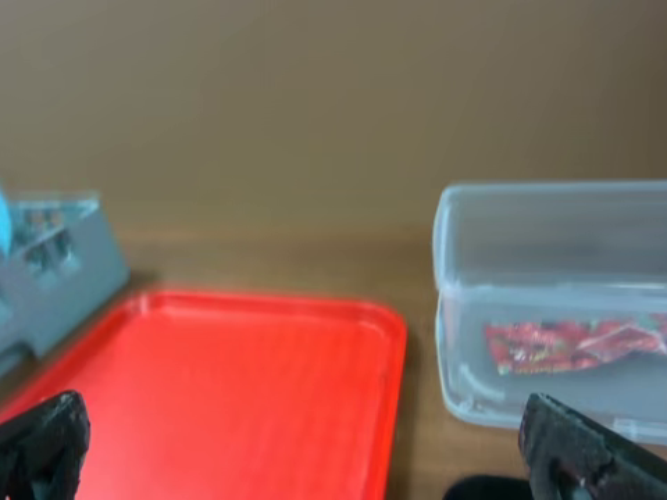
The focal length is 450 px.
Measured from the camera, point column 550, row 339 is thirty-six centimetres away.
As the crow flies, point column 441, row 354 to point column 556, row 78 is thirty-four centimetres.
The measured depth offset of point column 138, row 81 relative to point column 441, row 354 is twenty-one centimetres.
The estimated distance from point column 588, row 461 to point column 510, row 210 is thirty-seven centimetres.
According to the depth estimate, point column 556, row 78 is fifty-one centimetres from the camera.
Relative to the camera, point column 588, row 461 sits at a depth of eight centimetres.
